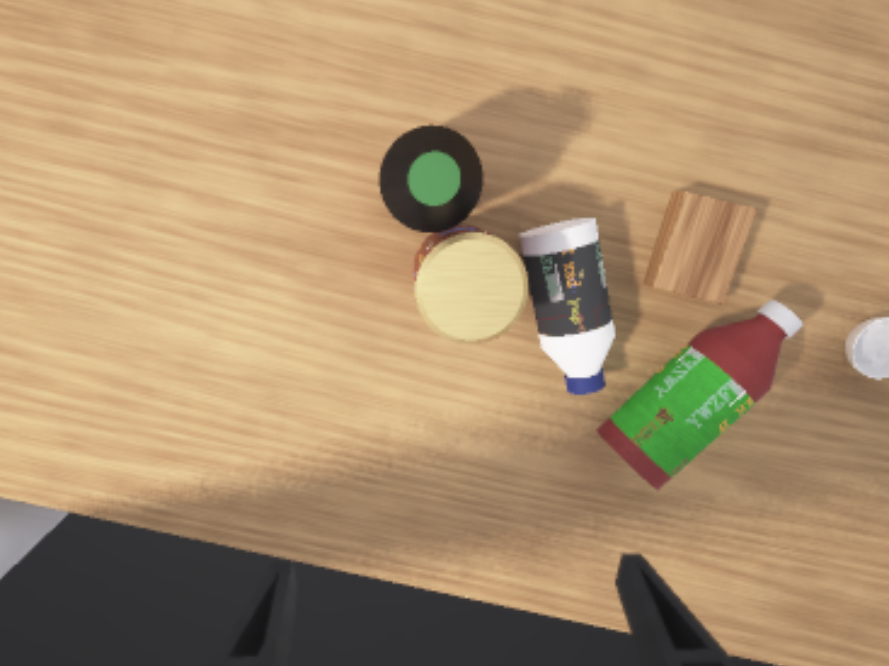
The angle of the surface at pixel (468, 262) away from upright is 90°.
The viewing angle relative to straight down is 13°.
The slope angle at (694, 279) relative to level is 0°.
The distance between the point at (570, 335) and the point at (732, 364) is 12 centimetres.
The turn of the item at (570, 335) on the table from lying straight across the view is 77°.
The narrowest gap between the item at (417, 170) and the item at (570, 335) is 5 centimetres.
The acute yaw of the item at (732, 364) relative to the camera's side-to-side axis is 47°.
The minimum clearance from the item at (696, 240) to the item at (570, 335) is 4 centimetres.
